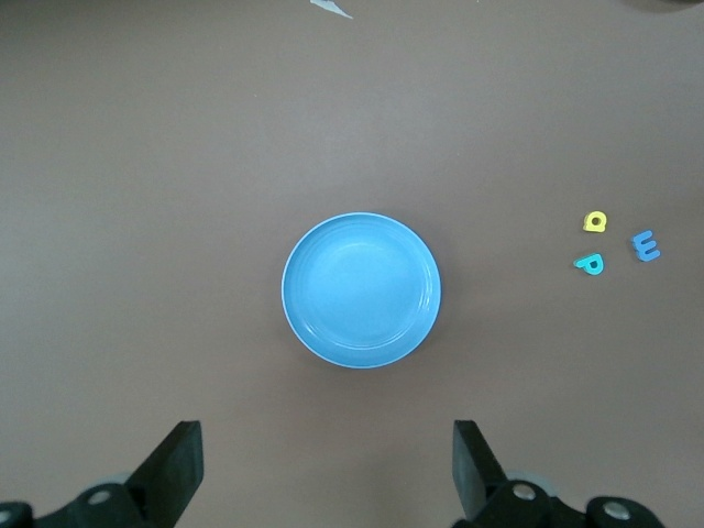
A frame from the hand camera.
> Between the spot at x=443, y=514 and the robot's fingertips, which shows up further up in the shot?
the robot's fingertips
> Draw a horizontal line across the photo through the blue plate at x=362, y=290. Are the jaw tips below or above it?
below
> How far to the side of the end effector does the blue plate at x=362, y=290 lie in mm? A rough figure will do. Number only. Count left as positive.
-19
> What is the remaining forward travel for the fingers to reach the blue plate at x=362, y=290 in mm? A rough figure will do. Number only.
386
